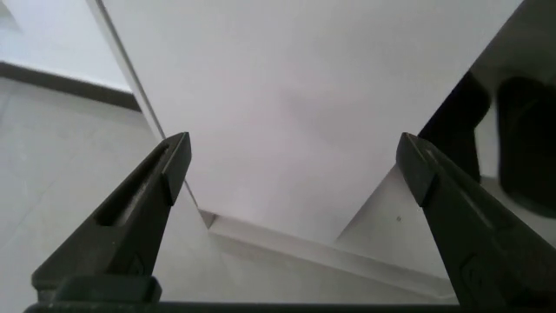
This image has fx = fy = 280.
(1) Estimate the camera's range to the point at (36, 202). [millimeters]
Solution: 556 mm
